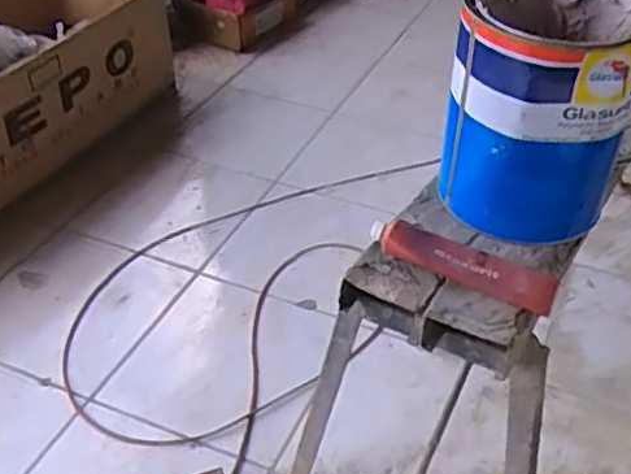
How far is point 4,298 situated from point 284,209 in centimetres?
56.8

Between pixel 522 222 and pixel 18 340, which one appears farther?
pixel 18 340

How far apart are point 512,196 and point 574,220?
0.072 metres

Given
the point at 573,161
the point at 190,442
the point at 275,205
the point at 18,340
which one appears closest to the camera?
the point at 573,161

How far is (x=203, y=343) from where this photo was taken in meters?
1.283

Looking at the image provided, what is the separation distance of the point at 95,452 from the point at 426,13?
1558 mm

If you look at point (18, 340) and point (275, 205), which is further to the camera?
point (275, 205)

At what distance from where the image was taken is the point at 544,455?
3.506 feet

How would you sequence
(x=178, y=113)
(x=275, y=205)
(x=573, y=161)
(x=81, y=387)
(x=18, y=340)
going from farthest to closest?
(x=178, y=113)
(x=275, y=205)
(x=18, y=340)
(x=81, y=387)
(x=573, y=161)

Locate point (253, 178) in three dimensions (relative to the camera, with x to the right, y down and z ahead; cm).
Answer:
(-13.6, -13.0, 164.7)

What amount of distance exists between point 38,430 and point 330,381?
556 mm

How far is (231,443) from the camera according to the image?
1105mm

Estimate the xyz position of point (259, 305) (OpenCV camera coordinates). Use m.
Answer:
(-0.099, 0.122, 1.326)

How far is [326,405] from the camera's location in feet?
2.871

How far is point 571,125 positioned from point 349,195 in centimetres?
100.1

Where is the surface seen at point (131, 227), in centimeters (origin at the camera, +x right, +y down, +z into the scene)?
(-38.2, -2.0, 156.8)

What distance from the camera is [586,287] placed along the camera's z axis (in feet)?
4.367

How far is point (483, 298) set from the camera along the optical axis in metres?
0.658

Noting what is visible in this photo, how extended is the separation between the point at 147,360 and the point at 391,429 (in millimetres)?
431

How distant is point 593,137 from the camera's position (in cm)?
63.1

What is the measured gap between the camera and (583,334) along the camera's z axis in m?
1.251

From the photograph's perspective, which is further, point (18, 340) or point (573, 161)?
point (18, 340)

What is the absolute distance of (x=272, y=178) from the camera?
1.659m
